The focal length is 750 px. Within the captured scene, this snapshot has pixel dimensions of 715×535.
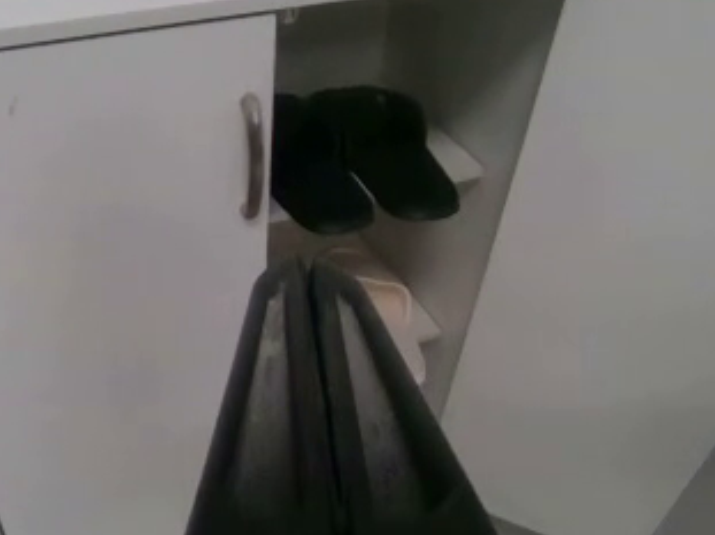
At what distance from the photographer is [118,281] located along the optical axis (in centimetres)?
51.8

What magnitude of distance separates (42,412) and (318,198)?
28.9cm

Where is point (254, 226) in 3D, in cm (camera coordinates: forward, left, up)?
(55.1, 7.7, 3.0)

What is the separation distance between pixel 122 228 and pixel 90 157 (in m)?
0.060

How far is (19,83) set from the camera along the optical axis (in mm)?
402

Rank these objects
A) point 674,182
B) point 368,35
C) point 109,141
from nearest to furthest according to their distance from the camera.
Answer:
point 109,141
point 674,182
point 368,35

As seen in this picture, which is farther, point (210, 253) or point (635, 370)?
point (635, 370)

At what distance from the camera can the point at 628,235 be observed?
2.260 ft

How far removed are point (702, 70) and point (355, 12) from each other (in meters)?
0.361

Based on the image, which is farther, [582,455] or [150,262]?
[582,455]

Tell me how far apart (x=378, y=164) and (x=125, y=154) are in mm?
300

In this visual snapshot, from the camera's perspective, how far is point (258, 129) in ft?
1.619

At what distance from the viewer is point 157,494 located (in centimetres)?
69.8

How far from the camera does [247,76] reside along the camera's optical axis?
18.73 inches

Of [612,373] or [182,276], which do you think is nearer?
[182,276]

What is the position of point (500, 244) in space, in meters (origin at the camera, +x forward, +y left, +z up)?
(0.726, -0.128, 0.020)

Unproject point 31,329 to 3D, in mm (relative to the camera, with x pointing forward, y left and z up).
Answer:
(502, 228, -43)

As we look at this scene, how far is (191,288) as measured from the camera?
1.835ft

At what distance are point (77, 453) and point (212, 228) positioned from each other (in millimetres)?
237

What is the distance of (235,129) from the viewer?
49.3cm

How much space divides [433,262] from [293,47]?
27.6 cm

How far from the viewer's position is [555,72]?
0.624m

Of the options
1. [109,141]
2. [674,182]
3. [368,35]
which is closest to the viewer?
[109,141]
